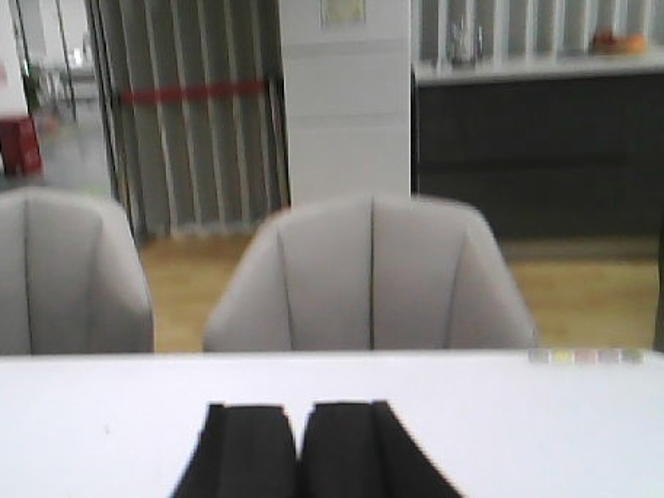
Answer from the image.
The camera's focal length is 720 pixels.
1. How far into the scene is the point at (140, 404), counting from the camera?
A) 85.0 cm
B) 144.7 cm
A
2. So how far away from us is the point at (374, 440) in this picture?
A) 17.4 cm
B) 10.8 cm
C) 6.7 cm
B
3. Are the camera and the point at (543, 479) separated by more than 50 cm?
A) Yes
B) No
A
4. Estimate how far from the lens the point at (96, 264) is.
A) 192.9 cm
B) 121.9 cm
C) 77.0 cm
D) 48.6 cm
B
